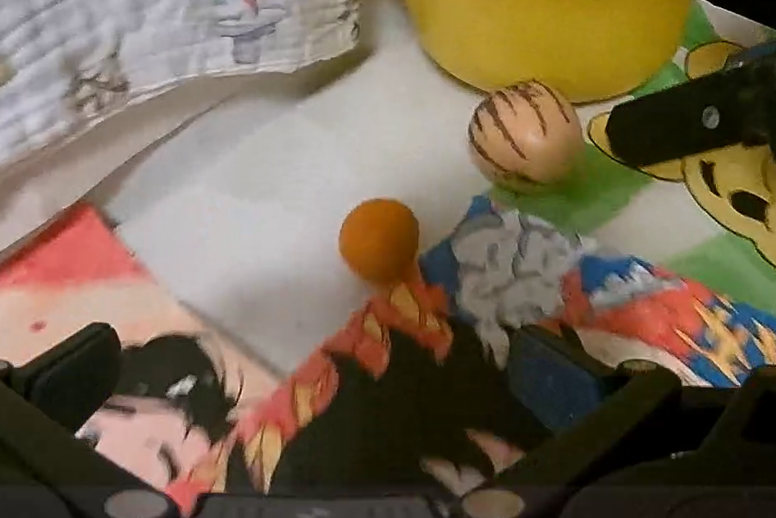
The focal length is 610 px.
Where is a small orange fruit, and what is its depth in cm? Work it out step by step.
Location: (379, 238)
Opposite edges: (353, 272), (409, 208)
Apparent size = sqrt((409 - 353)^2 + (272 - 208)^2) = 85 px
Physical size: about 3.6 cm
Distance from the camera = focal length * physical size / apparent size = 610 * 3.6 / 85 = 25.8 cm
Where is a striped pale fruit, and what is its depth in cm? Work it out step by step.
Location: (527, 131)
Opposite edges: (514, 86), (536, 186)
Apparent size = sqrt((536 - 514)^2 + (186 - 86)^2) = 102 px
Physical size: about 4.6 cm
Distance from the camera = focal length * physical size / apparent size = 610 * 4.6 / 102 = 27.5 cm
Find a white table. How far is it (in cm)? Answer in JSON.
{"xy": [259, 170], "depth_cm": 33.7}
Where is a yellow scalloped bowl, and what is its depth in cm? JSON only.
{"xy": [539, 22], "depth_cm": 26.7}
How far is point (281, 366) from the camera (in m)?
0.236
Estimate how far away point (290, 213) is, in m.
0.306
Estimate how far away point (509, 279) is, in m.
0.243
